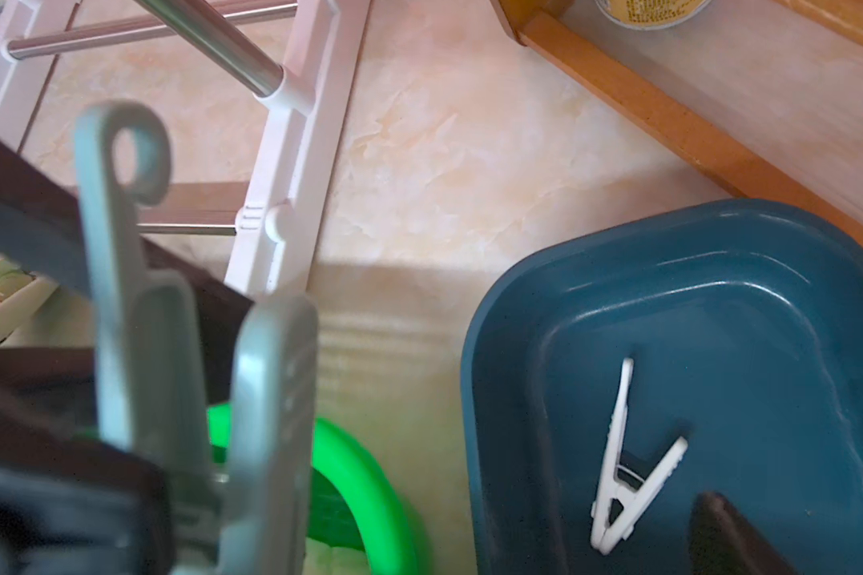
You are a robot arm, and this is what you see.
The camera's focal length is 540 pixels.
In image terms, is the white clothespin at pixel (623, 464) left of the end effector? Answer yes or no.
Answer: No.
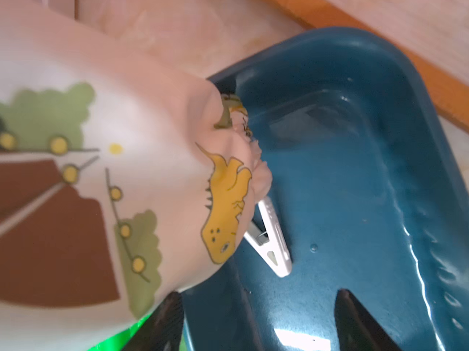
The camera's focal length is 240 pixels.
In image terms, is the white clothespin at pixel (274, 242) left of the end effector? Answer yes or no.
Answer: No.
